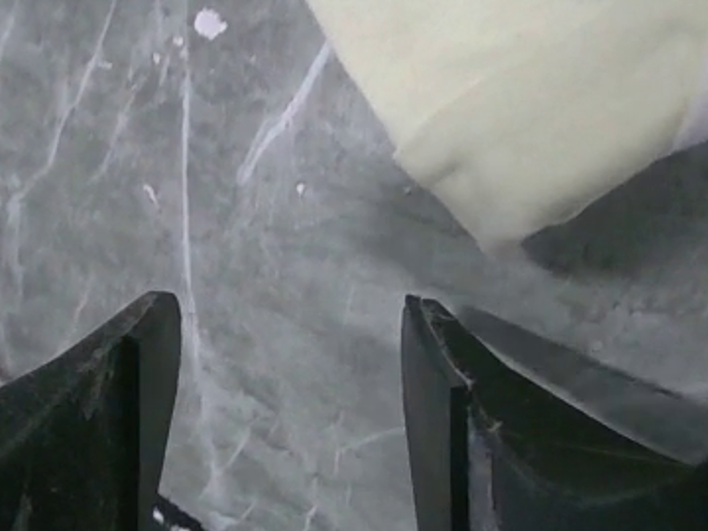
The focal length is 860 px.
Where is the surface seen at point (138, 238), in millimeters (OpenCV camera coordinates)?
(-53, -7, 206)

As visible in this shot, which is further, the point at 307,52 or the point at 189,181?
the point at 189,181

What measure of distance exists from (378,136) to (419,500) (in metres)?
0.064

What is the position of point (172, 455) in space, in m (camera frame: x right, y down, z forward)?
(-0.049, 0.050, 0.229)

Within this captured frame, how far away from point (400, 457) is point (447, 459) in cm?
8.1

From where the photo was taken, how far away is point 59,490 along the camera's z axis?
9.0 centimetres

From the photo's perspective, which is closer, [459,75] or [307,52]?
[459,75]

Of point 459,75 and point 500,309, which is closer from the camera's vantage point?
point 459,75

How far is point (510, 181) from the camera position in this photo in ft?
0.367

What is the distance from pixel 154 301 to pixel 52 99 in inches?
3.44

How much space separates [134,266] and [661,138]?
146mm

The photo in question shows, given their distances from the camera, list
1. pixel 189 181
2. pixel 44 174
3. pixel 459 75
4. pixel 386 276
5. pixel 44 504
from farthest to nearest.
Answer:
pixel 44 174
pixel 189 181
pixel 386 276
pixel 459 75
pixel 44 504

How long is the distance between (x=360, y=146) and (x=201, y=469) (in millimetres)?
108

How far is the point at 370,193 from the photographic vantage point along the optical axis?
0.159 metres

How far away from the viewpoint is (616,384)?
144 millimetres

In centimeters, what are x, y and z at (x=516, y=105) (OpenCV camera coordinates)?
(2.0, -2.0, 10.8)

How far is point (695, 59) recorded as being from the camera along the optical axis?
90mm

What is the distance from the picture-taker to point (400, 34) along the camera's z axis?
4.79 inches

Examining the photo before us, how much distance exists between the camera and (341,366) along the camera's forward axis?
180mm

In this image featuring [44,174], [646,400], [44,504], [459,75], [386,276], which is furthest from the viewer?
[44,174]

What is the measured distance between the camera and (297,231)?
6.85 inches

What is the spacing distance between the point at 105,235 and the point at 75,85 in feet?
0.125

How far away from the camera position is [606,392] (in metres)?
0.145
